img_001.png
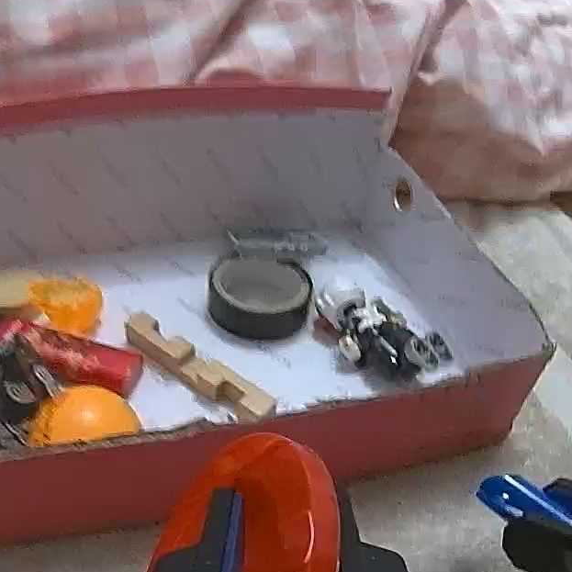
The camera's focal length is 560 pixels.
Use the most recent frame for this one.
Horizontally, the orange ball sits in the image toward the left.
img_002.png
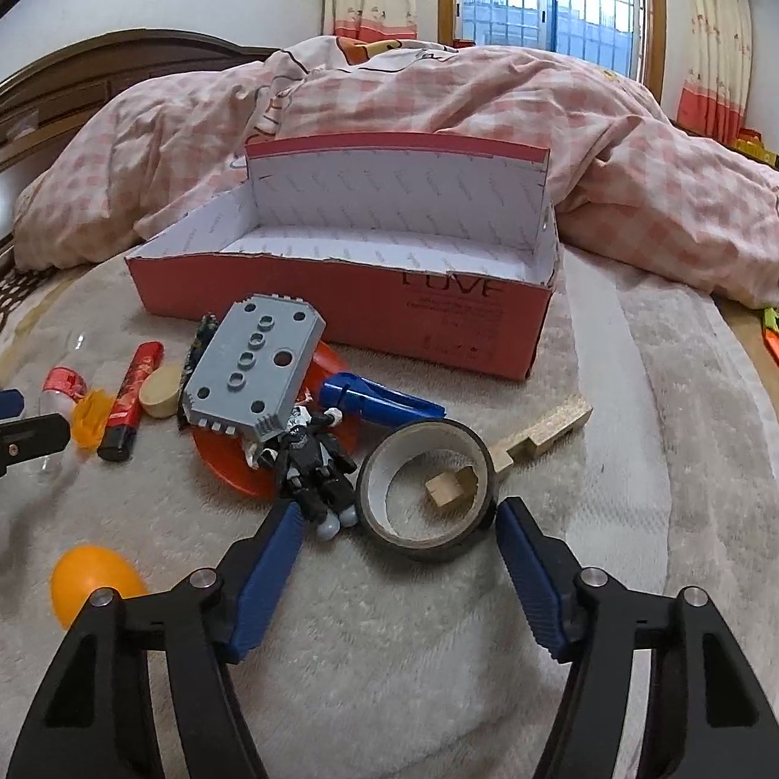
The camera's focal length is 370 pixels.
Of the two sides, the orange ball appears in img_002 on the left.
